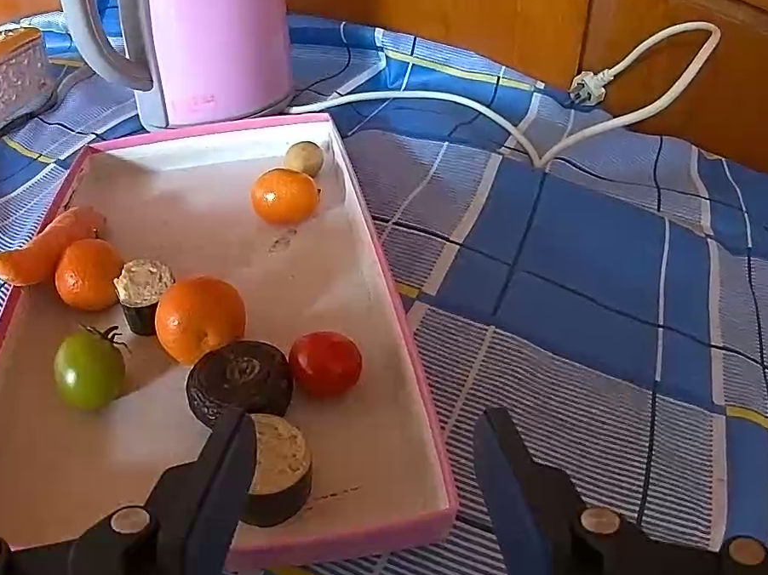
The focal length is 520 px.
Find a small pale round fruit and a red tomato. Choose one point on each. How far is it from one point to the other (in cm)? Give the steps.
Small pale round fruit: pixel (305, 158), depth: about 33.4 cm
Red tomato: pixel (326, 363), depth: about 20.6 cm
Offset across the image: about 11.4 cm
Depth offset = 33.4 - 20.6 = 12.8 cm
Total distance = sqrt(offset across the image^2 + depth offset^2) = sqrt(11.4^2 + 12.8^2) = 17.1 cm
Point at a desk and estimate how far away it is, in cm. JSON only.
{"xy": [672, 298], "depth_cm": 28.3}
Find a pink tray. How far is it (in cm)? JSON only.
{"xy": [409, 366], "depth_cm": 20.0}
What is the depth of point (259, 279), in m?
0.272
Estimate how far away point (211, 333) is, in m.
0.212
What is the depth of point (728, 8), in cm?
34.2
